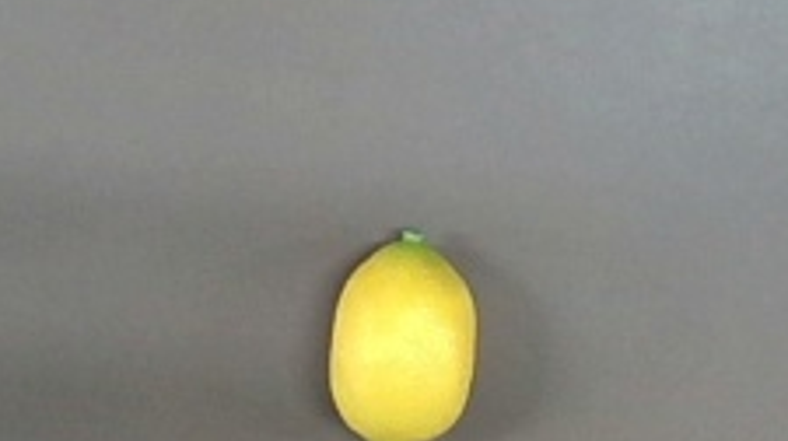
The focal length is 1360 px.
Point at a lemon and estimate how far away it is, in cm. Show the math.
Position in the image: (404, 344)
Opposite edges: (334, 343), (474, 343)
Apparent size = 474 − 334 = 140 px
True size ≈ 5.7 cm
Depth = focal length × true size / apparent size = 1360 × 5.7 / 140 = 55.4 cm
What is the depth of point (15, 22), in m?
0.595
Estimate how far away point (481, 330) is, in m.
0.610
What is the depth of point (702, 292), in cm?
60.6
